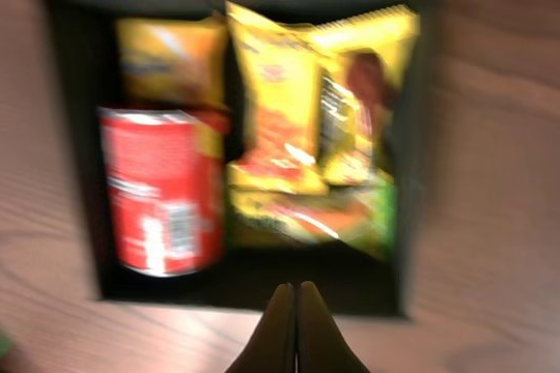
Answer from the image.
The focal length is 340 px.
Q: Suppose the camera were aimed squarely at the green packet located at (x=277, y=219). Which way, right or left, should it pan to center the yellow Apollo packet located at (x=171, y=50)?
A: left
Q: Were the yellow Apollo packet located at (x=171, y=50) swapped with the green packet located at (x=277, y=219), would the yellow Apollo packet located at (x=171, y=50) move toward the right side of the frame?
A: yes
